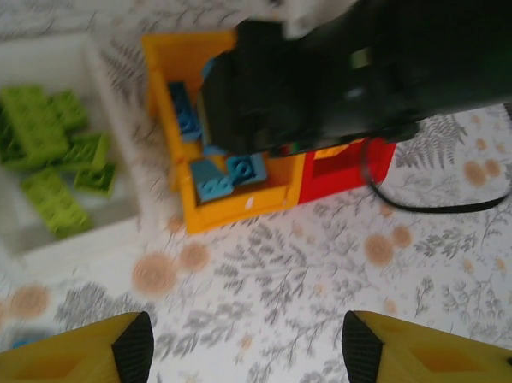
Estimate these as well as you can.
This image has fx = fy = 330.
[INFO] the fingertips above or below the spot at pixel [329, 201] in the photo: below
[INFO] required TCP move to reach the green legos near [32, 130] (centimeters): left by 17.8 / up by 0.8 / forward by 20.7
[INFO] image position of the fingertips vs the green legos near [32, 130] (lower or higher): lower
